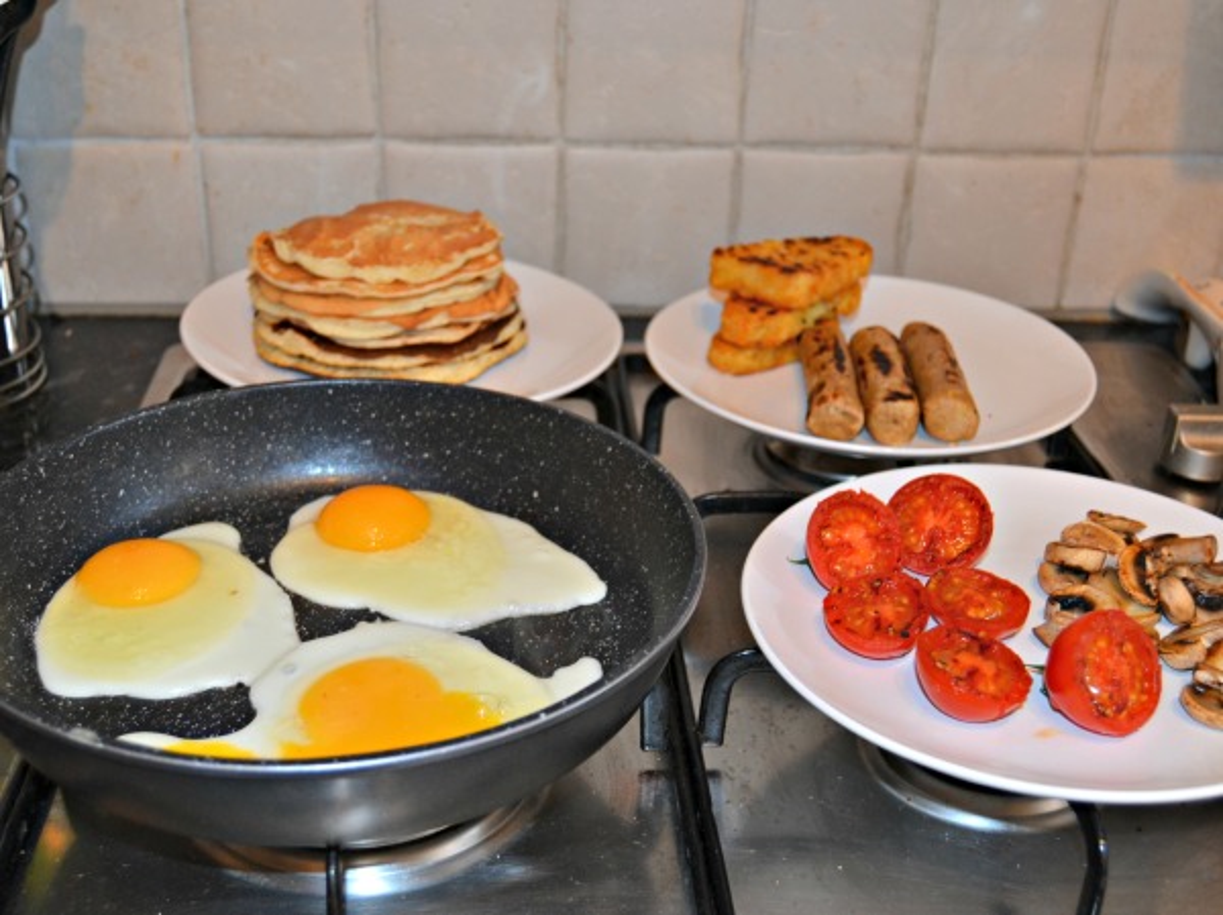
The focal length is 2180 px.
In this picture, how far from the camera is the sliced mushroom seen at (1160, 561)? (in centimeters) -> It's about 100.9 cm away.
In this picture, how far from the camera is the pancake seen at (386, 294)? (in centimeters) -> It's about 115.0 cm away.
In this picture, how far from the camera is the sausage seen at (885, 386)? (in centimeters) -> It's about 114.1 cm away.
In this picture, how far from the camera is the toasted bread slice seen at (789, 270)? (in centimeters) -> It's about 120.7 cm away.
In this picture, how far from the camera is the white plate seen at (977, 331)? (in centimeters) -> It's about 125.6 cm away.
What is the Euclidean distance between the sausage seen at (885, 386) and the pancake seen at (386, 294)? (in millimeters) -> It comes to 266 mm.
